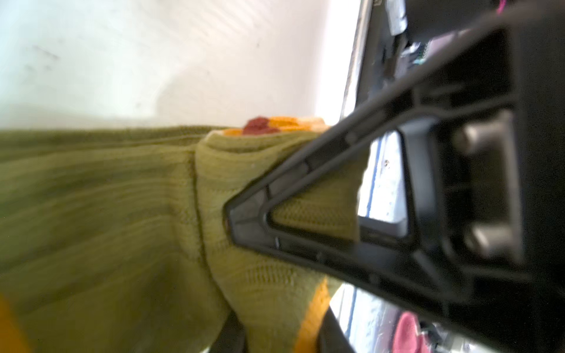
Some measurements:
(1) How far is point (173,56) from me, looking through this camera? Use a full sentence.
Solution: The distance from the camera to point (173,56) is 7 centimeters.
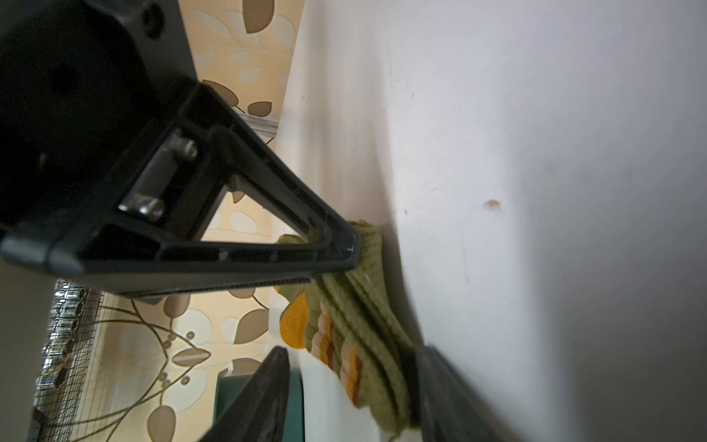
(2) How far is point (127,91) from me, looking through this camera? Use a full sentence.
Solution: The distance from the camera to point (127,91) is 8 centimeters.
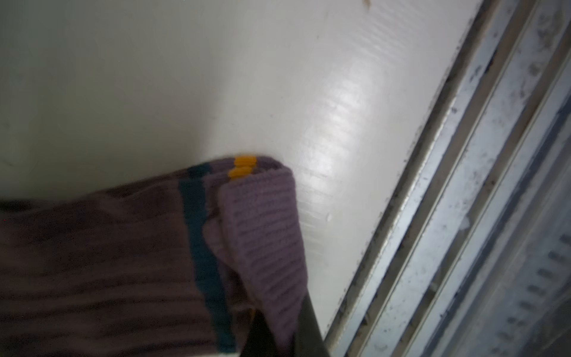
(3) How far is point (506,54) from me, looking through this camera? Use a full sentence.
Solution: The distance from the camera to point (506,54) is 9 centimeters.
